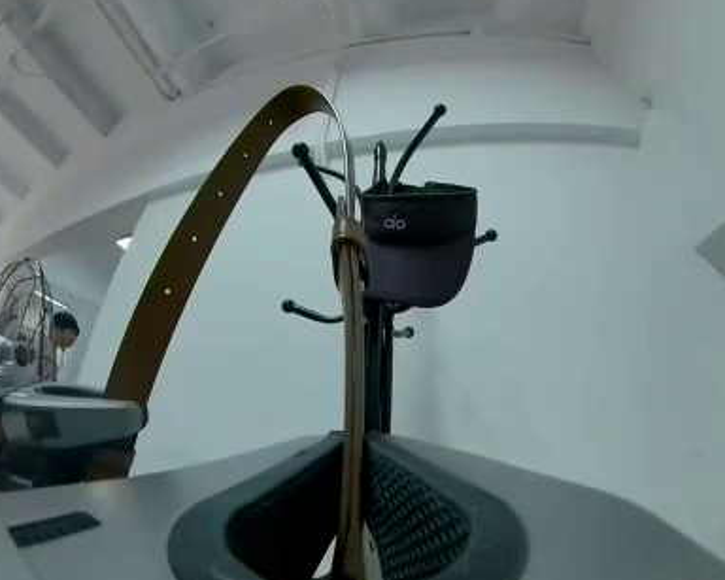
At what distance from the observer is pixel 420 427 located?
0.594 metres

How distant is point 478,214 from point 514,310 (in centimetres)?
31.2

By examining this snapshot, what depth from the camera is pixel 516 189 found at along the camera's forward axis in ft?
2.686

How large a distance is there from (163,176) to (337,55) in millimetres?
1212

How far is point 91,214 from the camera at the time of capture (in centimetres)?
131.8

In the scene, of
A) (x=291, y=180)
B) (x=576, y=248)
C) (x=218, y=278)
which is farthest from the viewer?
(x=291, y=180)

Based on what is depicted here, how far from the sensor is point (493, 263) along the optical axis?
28.74 inches

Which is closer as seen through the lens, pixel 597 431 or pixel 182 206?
pixel 597 431

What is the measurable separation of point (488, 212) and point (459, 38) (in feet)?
4.259

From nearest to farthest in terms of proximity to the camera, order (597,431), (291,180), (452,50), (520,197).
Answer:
(597,431)
(520,197)
(291,180)
(452,50)

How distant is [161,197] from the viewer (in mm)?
1227

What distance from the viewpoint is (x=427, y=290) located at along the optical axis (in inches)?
11.93

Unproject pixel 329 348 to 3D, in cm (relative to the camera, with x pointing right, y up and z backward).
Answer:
(-8.5, -15.1, -71.9)

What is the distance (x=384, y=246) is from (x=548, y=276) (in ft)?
1.922

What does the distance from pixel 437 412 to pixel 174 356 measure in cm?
80.2

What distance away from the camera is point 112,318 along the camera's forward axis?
37.36 inches

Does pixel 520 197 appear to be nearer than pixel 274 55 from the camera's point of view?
Yes

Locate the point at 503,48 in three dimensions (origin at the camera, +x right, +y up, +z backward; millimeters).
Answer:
(757, 1282, -1163)

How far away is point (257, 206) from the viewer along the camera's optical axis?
1011mm

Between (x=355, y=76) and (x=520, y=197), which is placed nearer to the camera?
(x=520, y=197)

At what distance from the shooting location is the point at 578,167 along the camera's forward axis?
811 millimetres

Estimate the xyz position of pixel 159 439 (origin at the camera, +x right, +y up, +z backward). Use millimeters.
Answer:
(-613, -454, -689)

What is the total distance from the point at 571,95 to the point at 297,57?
5.312 feet
